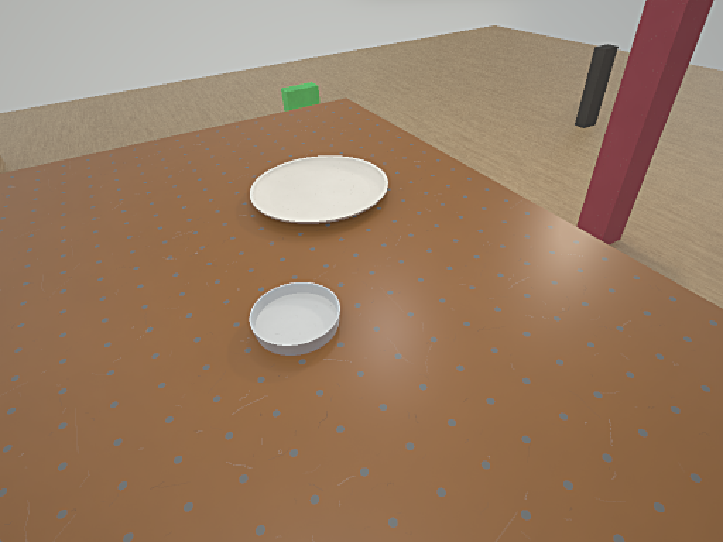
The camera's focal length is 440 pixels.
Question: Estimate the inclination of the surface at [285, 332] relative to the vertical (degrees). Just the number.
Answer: 90

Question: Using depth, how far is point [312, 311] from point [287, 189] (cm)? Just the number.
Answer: 25.2

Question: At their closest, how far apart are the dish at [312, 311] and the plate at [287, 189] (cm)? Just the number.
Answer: 11.3

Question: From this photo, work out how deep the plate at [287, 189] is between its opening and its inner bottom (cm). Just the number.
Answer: 1.1

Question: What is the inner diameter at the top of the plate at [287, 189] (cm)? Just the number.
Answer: 17.8

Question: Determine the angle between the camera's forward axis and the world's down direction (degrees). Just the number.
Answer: 51

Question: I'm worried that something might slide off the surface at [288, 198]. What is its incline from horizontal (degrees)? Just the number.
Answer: 0

